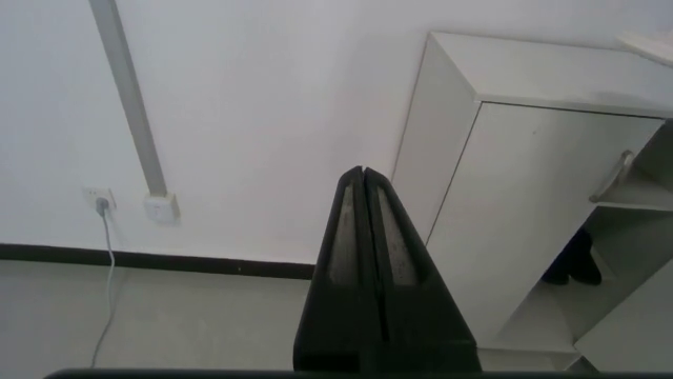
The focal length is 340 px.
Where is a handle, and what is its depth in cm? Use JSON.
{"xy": [623, 168], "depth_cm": 42.7}
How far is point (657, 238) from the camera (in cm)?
62.3
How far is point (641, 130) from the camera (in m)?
0.40
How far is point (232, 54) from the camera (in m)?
0.60
